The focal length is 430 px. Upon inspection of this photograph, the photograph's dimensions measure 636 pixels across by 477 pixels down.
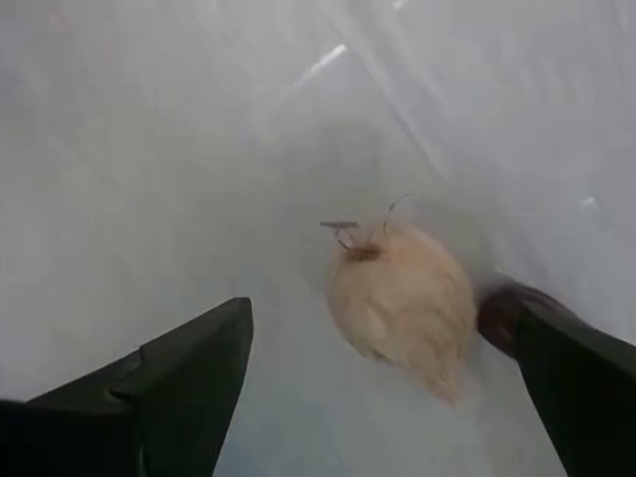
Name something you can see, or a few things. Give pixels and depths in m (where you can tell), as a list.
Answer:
- garlic bulb [400, 302]: 0.111 m
- dark purple eggplant [510, 316]

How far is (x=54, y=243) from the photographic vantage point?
0.491 ft

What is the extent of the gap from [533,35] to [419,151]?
5.2 cm

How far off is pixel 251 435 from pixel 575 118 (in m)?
0.160

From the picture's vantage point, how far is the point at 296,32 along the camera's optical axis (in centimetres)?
13.6

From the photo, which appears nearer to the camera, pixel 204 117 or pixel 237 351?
pixel 237 351

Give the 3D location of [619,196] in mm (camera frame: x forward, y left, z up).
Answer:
(141, -104, 14)

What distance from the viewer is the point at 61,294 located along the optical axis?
0.153 m

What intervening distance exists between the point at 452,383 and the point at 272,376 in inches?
2.57

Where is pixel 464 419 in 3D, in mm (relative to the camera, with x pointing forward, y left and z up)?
(157, -55, -68)

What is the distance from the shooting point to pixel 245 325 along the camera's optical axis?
0.102 meters

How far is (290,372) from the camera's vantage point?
6.11 inches

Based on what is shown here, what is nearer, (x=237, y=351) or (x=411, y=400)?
(x=237, y=351)

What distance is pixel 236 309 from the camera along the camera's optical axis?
98 mm

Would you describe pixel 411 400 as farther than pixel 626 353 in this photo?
Yes

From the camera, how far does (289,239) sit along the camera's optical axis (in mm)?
147

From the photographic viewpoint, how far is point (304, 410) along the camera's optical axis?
158 mm

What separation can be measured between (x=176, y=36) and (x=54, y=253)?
0.083m
